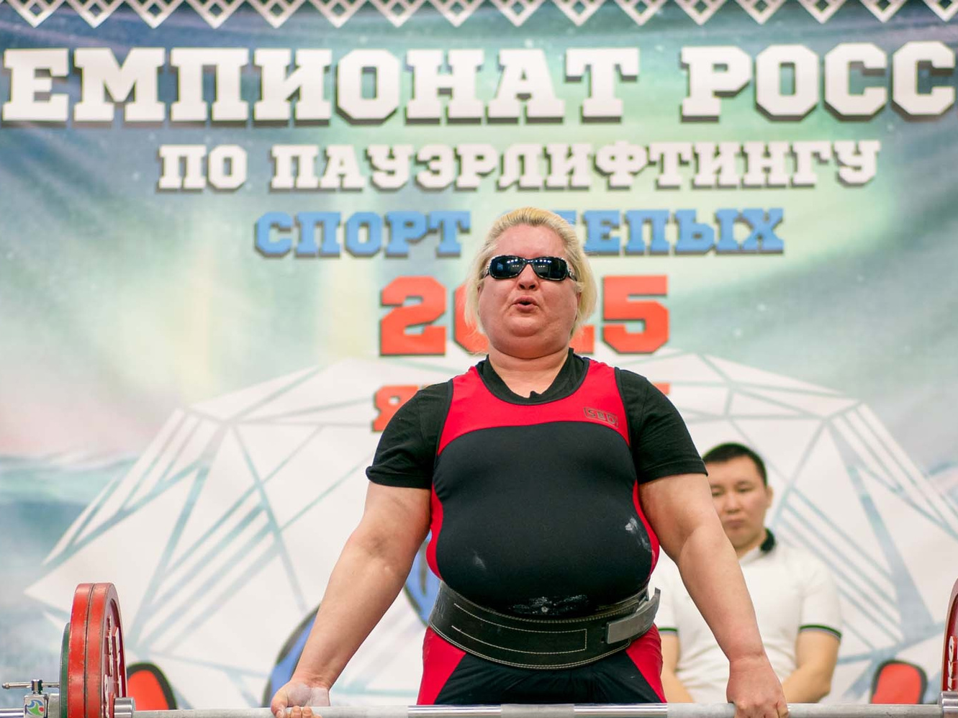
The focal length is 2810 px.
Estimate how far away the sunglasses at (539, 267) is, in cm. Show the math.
Opposite edges: (486, 268), (571, 270)
Actual span ≈ 14.5 cm
Apparent span = √((571 - 486)² + (270 - 268)²) = 85 px
Depth = focal length × actual span / apparent span = 2810 × 14.5 / 85 = 479.4 cm
